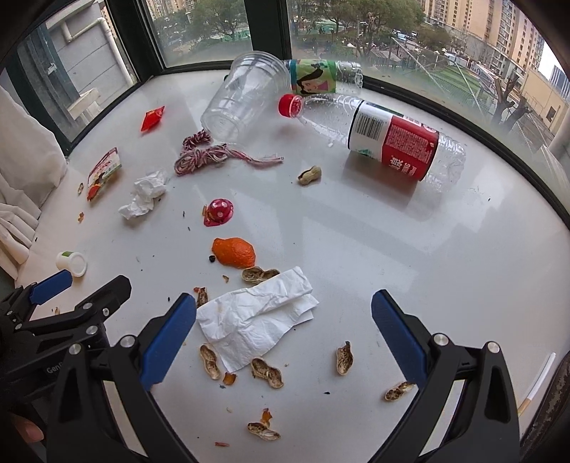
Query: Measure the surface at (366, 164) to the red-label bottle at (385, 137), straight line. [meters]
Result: 0.049 meters
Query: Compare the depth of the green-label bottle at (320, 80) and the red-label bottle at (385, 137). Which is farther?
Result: the green-label bottle
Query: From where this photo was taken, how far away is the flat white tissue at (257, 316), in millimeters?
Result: 164 millimeters
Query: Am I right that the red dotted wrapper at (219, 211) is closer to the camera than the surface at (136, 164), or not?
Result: yes
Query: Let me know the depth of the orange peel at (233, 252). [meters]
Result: 0.187 meters
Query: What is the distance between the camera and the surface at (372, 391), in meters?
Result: 0.130 meters
